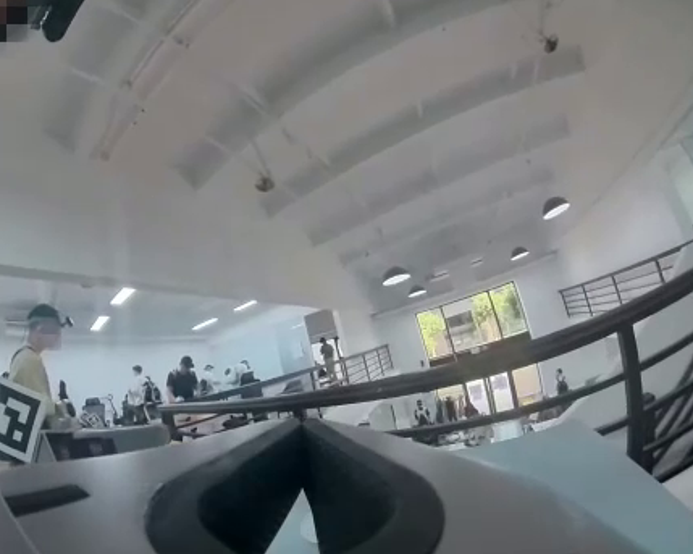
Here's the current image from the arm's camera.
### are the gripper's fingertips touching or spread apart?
touching at the tips

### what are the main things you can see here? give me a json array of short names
["gripper fingers", "railings", "people", "hanging lamps", "ceiling lights", "large window", "black-and-white marker", "white ceiling"]

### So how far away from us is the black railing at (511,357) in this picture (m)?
0.77

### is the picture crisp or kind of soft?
kind of soft and hazy

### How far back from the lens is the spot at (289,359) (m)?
5.89

